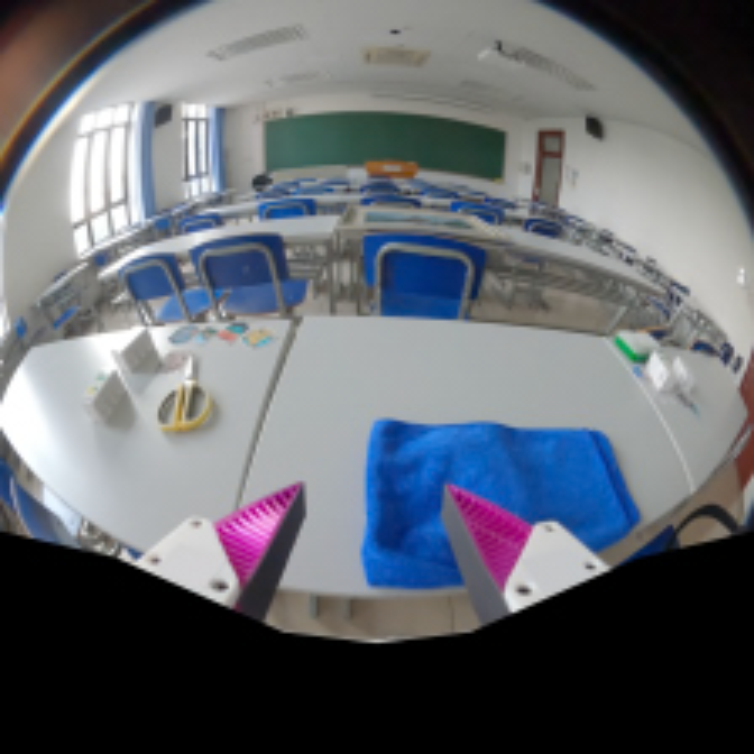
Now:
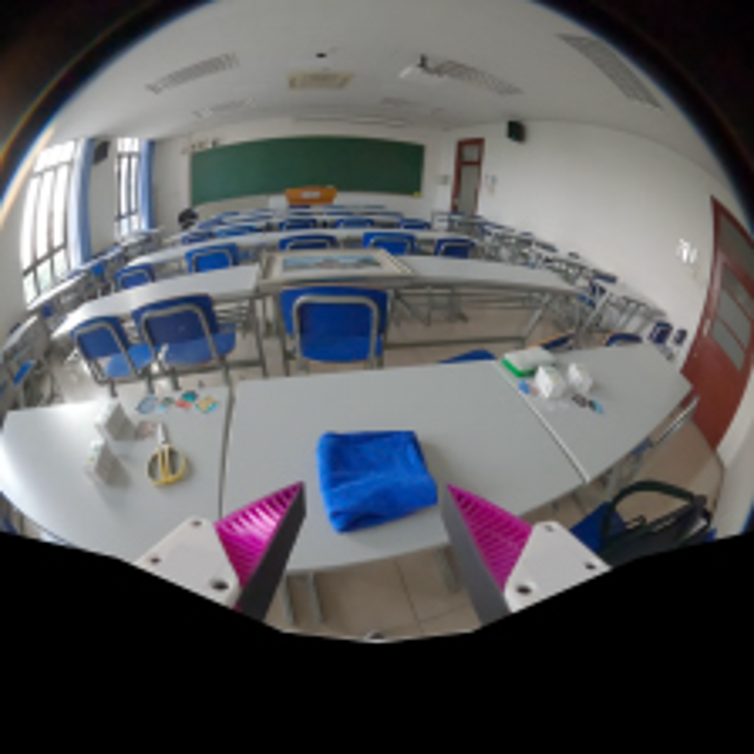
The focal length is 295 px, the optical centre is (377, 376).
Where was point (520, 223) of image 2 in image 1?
[600, 221]
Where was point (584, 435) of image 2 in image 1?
[689, 439]
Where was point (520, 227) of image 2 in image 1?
[601, 224]
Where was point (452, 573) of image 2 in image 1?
hidden
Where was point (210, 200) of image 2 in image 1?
[286, 167]
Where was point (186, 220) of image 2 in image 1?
[261, 184]
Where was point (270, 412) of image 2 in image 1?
[342, 353]
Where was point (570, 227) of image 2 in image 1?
[648, 231]
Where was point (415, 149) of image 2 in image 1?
[497, 135]
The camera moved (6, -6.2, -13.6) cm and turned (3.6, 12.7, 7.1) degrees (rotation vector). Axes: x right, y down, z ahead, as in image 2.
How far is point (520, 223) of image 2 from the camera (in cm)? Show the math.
Same point in image 1: (600, 221)
Lens distortion: too large to triangulate
Estimated depth ≈ 448.2 cm
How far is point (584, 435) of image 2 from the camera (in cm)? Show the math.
Same point in image 1: (689, 439)
Lens distortion: too large to triangulate
Estimated depth ≈ 51.7 cm
